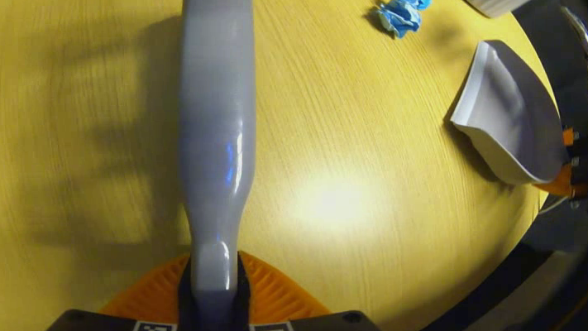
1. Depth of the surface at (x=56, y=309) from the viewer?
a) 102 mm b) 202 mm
a) 102 mm
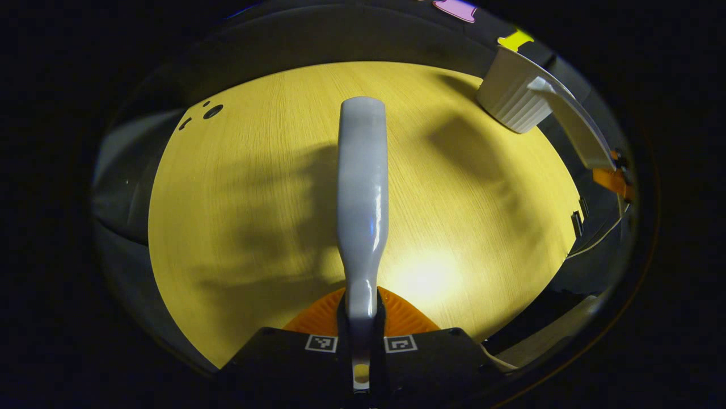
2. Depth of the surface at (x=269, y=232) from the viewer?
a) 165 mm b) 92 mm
a) 165 mm
